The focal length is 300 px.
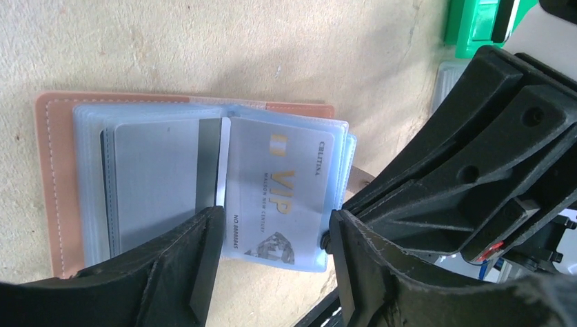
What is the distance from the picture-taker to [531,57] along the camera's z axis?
138 mm

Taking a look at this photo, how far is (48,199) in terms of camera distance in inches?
4.83

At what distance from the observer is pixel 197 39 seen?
142 millimetres

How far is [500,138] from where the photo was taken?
0.411ft

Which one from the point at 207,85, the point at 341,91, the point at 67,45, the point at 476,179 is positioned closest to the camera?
the point at 67,45

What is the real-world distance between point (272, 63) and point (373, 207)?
9.9cm

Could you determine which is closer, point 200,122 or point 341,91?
point 200,122

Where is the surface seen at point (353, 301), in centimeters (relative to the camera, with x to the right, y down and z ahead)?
(2.2, 4.7, 10.2)

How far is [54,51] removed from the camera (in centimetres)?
11.0

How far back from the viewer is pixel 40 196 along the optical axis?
12.1 cm

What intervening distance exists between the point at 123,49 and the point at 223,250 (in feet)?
0.384

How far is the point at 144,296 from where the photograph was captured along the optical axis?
0.069m

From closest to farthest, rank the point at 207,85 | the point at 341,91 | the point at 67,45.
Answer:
the point at 67,45
the point at 207,85
the point at 341,91

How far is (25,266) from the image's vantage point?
0.411 feet

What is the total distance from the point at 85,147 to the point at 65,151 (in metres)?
0.013

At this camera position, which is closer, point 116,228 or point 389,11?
point 116,228

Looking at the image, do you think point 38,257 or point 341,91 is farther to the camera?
point 341,91

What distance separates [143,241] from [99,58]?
79 millimetres

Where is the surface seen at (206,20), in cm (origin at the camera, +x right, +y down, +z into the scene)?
(-3.9, -6.8, 14.2)

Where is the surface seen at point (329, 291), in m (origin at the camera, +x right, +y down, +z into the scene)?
(0.043, 0.135, 0.313)

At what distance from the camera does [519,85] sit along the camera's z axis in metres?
0.131

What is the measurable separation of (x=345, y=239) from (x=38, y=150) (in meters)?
0.124
